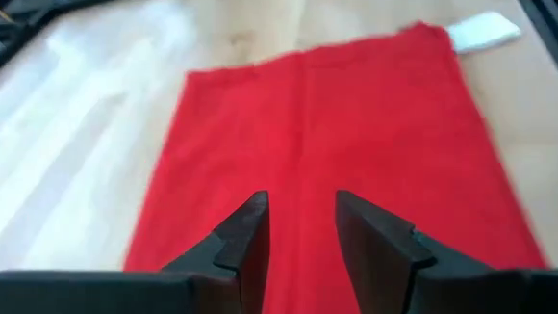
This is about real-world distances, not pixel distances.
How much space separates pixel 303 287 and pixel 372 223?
0.330ft

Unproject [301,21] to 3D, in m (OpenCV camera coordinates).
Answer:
(0.024, -0.144, 0.331)

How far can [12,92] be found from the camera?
44.5cm

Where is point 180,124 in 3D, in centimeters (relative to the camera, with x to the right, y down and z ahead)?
(-8.9, -2.9, 27.8)

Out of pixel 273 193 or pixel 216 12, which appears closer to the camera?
pixel 273 193

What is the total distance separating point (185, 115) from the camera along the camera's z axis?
284 mm

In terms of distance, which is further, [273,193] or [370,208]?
[273,193]

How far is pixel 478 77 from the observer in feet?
0.716

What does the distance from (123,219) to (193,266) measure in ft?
0.659

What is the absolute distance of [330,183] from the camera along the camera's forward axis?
197 millimetres

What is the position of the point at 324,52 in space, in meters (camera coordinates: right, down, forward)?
(0.041, -0.095, 0.284)

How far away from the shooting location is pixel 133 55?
402 millimetres

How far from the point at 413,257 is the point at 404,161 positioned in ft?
0.465

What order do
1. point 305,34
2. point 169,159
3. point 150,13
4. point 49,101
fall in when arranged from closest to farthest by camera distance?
point 169,159 → point 305,34 → point 49,101 → point 150,13

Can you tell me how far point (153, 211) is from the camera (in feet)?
0.731

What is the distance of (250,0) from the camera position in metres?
0.400

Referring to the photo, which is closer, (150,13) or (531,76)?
(531,76)

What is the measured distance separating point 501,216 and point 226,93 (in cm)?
22.5

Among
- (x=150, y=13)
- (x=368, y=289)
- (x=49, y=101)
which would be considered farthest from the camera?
(x=150, y=13)

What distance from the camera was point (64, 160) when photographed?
29.9 centimetres

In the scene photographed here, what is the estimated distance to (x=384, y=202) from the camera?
18.1cm

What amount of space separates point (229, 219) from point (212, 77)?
25.8 centimetres

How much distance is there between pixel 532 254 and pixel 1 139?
50.8cm
